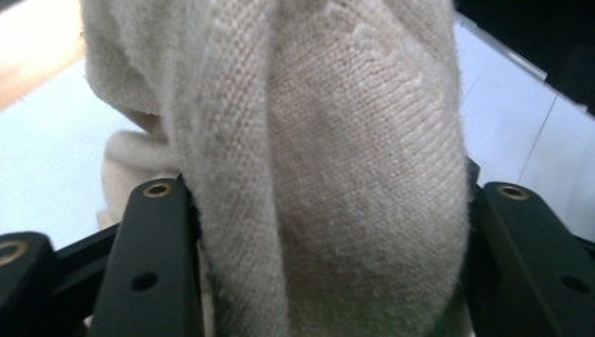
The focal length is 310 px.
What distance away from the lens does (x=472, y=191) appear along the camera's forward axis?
0.081m

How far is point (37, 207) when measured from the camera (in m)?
0.224

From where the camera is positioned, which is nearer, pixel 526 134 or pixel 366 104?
pixel 366 104

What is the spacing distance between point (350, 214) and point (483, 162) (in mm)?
315

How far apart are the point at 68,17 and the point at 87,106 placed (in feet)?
0.365

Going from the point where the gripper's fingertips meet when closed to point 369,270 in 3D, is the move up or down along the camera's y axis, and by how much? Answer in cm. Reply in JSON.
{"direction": "down", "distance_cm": 2.8}

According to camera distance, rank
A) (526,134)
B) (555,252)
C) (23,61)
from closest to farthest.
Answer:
(555,252) < (23,61) < (526,134)

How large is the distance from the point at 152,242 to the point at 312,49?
5.1cm

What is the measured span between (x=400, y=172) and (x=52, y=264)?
0.248ft

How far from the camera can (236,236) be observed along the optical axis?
63 millimetres

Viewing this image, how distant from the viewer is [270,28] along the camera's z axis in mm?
60

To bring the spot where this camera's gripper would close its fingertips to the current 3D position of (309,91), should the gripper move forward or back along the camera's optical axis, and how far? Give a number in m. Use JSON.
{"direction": "back", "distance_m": 0.044}

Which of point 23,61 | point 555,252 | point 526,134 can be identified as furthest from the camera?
point 526,134

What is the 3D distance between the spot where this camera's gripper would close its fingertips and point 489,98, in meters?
0.334

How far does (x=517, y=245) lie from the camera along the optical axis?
0.197ft

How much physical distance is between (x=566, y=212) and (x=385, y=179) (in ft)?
1.221

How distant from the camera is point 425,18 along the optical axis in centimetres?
6.5

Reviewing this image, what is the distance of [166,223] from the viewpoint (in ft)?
0.221

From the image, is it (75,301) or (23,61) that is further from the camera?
(23,61)

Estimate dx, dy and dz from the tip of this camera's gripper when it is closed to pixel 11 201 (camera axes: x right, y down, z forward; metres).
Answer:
(-0.214, 0.029, 0.114)

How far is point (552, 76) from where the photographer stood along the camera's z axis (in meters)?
0.800

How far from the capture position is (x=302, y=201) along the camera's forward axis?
0.223 feet

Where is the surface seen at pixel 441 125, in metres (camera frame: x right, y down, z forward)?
(0.031, -0.009, 0.066)

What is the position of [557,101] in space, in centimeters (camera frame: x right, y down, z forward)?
(31.7, -8.2, 36.8)

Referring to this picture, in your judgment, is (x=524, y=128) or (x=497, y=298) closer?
(x=497, y=298)

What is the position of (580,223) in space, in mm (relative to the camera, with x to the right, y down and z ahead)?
(298, 58, 319)

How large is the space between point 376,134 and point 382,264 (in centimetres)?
2.9
